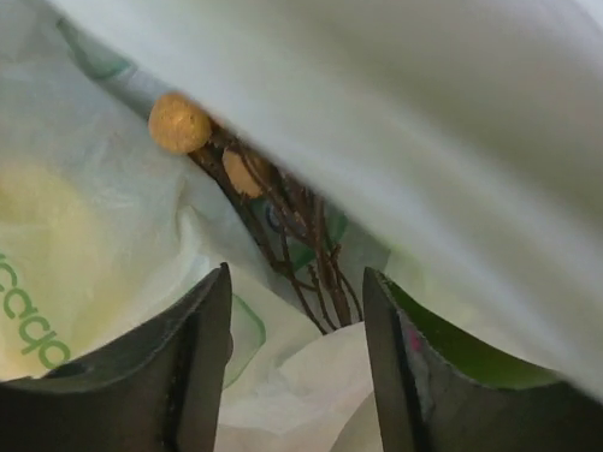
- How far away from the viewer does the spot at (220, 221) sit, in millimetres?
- The depth is 202 millimetres.
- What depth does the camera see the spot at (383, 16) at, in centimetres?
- The spot at (383, 16) sits about 18.7 centimetres away.
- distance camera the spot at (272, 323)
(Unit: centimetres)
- Approximately 20.2 centimetres.
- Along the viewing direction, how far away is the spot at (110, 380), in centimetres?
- Its depth is about 6.8 centimetres.
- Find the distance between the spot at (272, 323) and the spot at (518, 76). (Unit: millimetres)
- About 145 millimetres, straight-line.
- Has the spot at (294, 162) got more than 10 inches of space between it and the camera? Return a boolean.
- false
